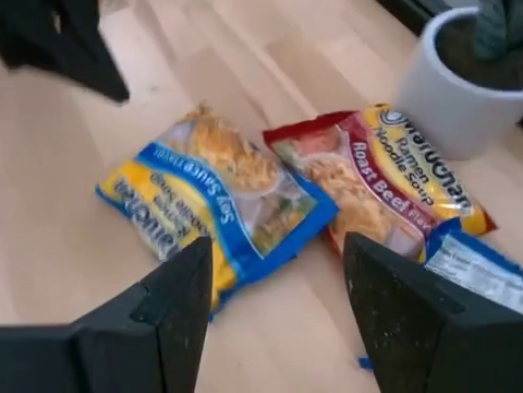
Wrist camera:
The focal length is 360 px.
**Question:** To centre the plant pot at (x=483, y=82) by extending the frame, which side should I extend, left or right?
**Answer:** Right.

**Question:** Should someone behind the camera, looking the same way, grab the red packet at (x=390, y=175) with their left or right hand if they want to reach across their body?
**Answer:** Left.

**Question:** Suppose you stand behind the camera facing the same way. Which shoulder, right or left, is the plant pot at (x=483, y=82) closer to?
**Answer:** Right.

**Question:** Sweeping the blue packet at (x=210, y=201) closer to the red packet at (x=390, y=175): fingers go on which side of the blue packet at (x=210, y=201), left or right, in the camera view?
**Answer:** Left.

